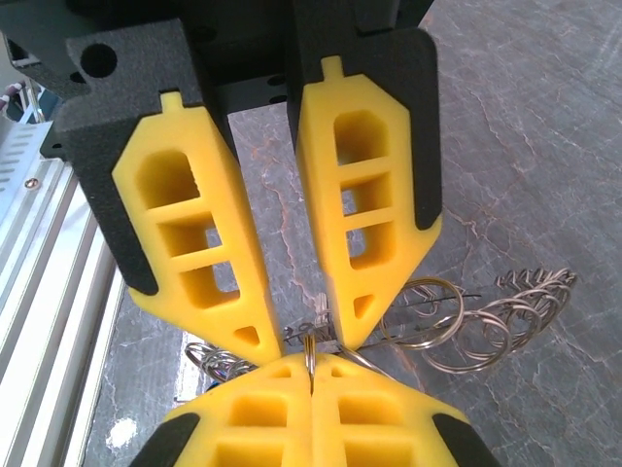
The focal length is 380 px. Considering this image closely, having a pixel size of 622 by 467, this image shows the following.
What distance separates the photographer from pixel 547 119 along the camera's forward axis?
31.2cm

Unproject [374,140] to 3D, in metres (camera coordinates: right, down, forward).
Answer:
(0.013, -0.019, 0.082)

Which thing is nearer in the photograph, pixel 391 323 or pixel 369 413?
pixel 369 413

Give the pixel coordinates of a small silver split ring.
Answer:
(310, 352)

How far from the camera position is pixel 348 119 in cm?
7.7

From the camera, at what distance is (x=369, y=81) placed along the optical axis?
2.86 inches

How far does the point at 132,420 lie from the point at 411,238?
0.202 meters

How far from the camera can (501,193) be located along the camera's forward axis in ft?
0.899

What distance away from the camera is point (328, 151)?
0.075 m

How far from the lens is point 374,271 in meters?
0.086

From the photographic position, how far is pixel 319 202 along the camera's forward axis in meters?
0.079

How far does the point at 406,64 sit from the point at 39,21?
0.218 ft

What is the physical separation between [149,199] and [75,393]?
207 millimetres

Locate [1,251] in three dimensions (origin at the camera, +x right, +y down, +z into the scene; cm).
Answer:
(-23.5, 1.6, 28.2)

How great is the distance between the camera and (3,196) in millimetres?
313

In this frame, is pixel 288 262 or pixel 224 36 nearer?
pixel 224 36

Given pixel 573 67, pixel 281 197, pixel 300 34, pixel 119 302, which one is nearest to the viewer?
pixel 300 34

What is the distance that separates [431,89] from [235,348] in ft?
0.228
